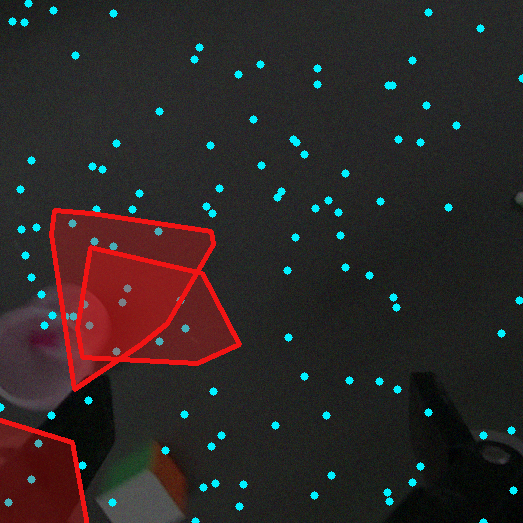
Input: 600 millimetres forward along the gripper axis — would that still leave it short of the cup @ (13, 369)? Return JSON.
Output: {"result": false}
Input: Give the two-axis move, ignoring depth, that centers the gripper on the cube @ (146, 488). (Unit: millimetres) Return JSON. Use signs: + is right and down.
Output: {"right_mm": -140, "down_mm": 245}
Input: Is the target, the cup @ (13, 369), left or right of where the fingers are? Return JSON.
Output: {"result": "left"}
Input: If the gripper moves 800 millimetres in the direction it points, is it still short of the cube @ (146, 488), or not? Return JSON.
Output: {"result": false}
